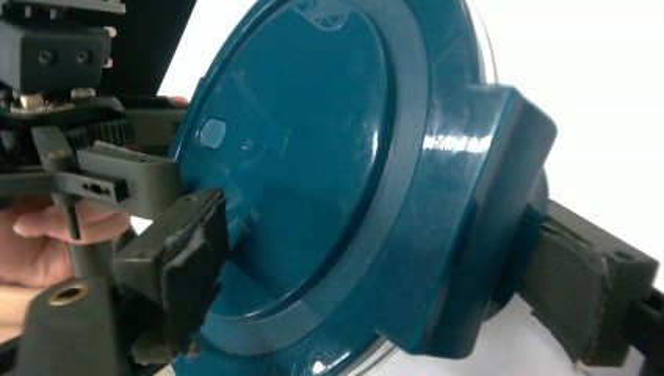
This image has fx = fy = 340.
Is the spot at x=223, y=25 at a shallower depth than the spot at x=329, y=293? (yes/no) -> no
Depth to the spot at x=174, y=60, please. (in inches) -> 17.0 inches
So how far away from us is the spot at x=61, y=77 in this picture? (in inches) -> 7.0 inches
